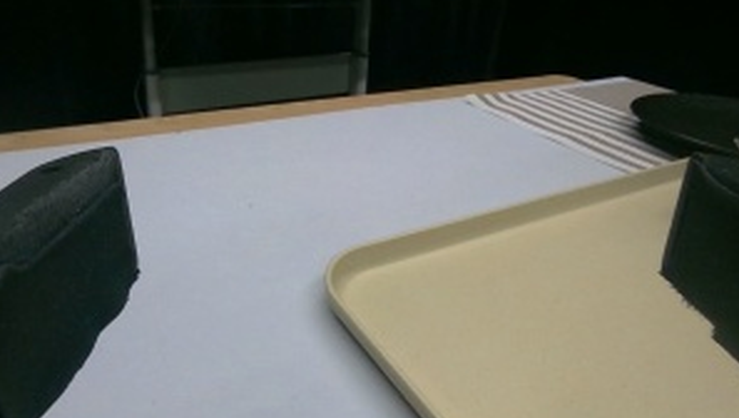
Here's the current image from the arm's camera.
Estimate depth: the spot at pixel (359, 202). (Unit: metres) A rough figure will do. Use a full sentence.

The spot at pixel (359, 202) sits 0.36 metres from the camera.

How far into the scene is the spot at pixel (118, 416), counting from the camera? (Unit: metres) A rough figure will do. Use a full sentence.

The distance from the camera to the spot at pixel (118, 416) is 0.20 metres.

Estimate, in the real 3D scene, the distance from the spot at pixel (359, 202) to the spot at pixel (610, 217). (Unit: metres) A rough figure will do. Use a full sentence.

Going straight from the spot at pixel (359, 202) to the spot at pixel (610, 217) covers 0.17 metres.

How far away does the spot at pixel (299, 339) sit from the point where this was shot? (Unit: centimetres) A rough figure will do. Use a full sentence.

The estimated depth of the spot at pixel (299, 339) from the camera is 24 centimetres.

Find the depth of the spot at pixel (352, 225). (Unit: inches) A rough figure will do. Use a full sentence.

From the viewpoint of this photo, the spot at pixel (352, 225) is 13 inches away.

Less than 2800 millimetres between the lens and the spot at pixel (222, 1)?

Yes

